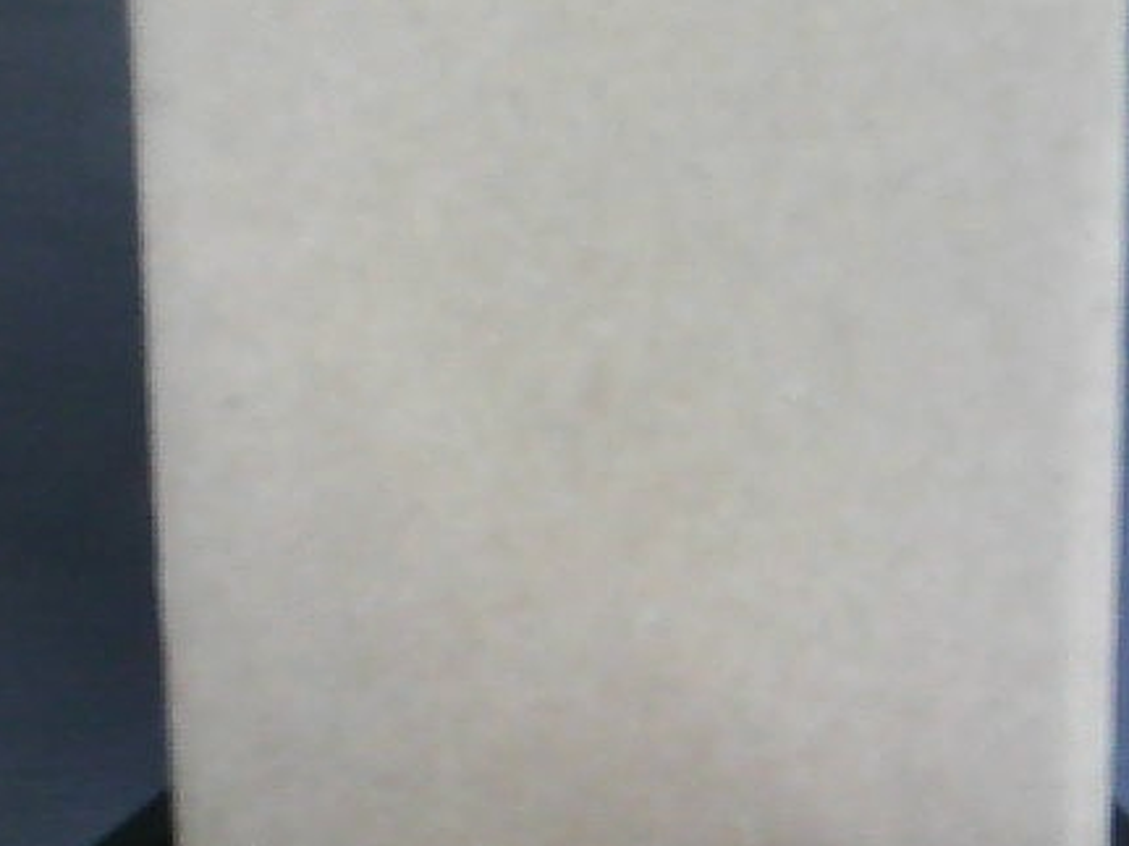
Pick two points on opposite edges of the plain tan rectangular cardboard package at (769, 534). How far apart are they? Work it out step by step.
Real size ≈ 5.6 cm
Opposite edges: (163, 534), (1111, 534)
Apparent size = 1111 - 163 = 948 px
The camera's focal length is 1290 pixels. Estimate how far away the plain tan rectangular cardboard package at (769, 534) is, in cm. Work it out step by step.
Distance from the camera = focal length * real size / apparent size = 1290 * 5.6 / 948 = 7.6 cm
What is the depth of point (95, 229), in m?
0.286
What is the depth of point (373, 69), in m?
0.076
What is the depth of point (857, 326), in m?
0.076
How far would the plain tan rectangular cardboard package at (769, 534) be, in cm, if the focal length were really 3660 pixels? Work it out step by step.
Distance from the camera = focal length * real size / apparent size = 3660 * 5.6 / 948 = 21.6 cm
